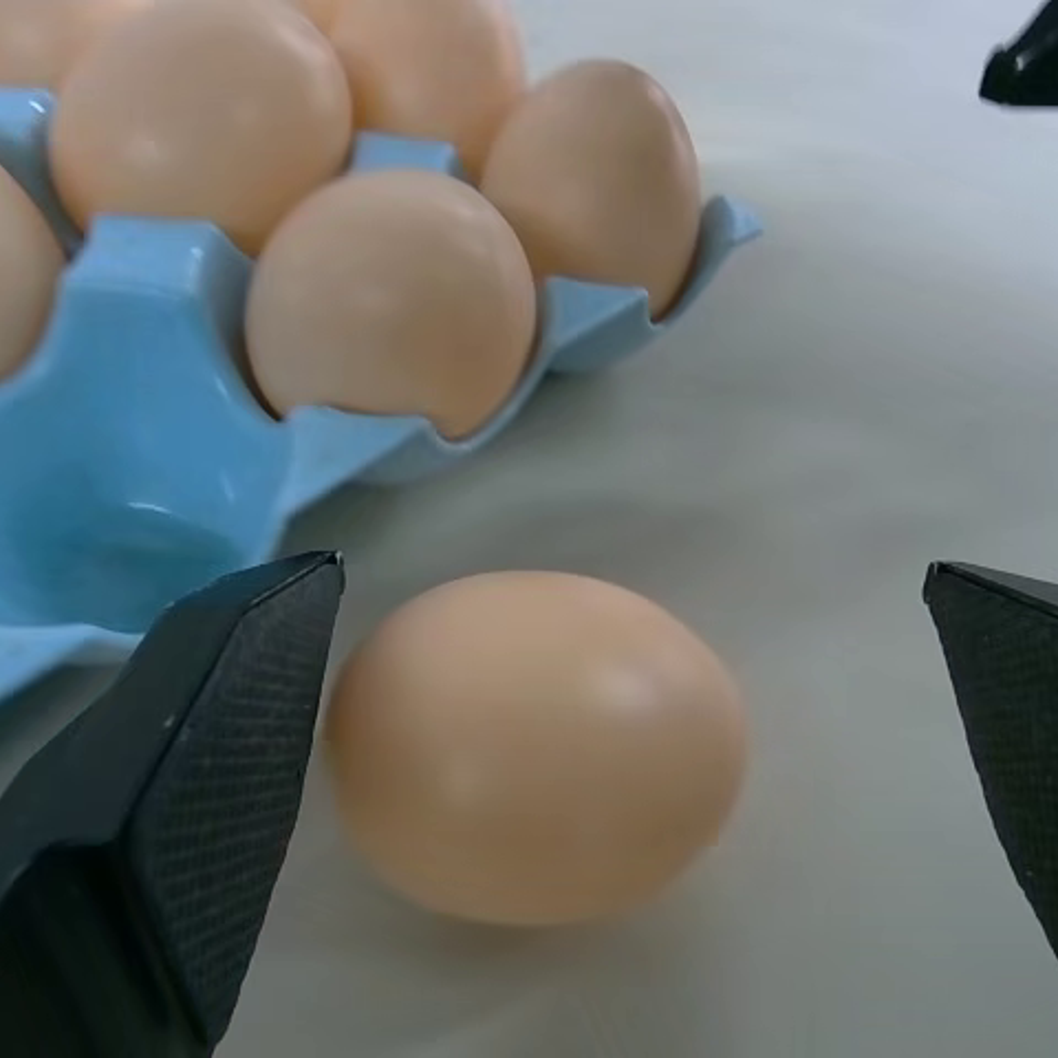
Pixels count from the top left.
width across the tan egg seen at (536,732) ... 47 millimetres
